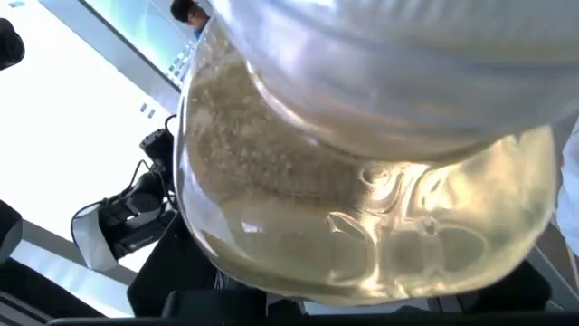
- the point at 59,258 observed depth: 1.48 m
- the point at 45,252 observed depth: 1.46 m
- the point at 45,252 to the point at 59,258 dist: 0.07 m
